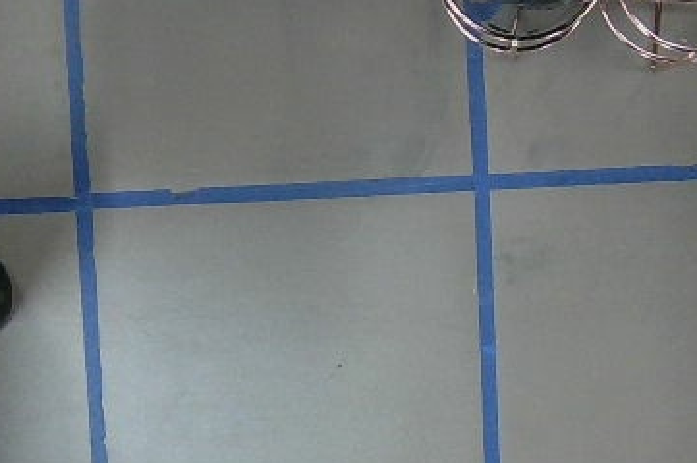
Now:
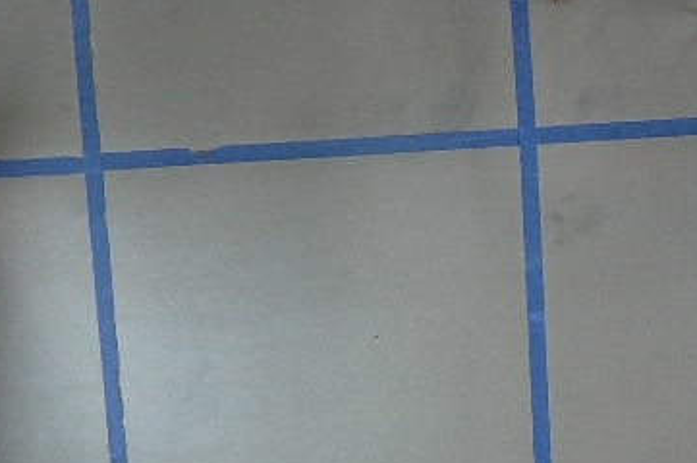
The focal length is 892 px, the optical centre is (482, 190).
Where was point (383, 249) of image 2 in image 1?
[347, 285]
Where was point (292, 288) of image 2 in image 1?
[262, 319]
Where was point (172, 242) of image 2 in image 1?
[153, 275]
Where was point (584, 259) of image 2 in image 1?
[533, 296]
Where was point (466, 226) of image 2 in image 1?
[424, 264]
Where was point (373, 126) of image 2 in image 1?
[339, 171]
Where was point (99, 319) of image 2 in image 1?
[85, 345]
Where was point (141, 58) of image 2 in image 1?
[128, 107]
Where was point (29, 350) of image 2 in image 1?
[21, 372]
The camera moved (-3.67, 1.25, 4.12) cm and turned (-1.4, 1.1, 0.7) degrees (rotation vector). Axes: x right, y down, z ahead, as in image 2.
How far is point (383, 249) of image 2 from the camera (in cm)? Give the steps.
Same point in image 1: (347, 285)
Lens distortion: small
With the camera's turn undone = (347, 285) rotated by (1.4, -1.1, -0.7) degrees = (331, 265)
Disparity in x = 331 - 383 = -52 px
Pixels from centre = 331 - 482 = -151 px
Depth = (focal length × move right - pixels from centre × move ahead) / disparity = (892 × (-3.67) - (-151) × 4.12) / (-52) = (-3273.64 - (-622.12)) / (-52) = -2651.52 / (-52) = 51.0 cm
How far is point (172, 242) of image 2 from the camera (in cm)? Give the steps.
Same point in image 1: (153, 275)
Lens distortion: small
With the camera's turn undone = (153, 275) rotated by (1.4, -1.1, -0.7) degrees = (135, 258)
Disparity in x = 135 - 172 = -37 px
Pixels from centre = 135 - 482 = -347 px
Depth = (focal length × move right - pixels from centre × move ahead) / disparity = (892 × (-3.67) - (-347) × 4.12) / (-37) = (-3273.64 - (-1429.64)) / (-37) = -1844 / (-37) = 49.8 cm
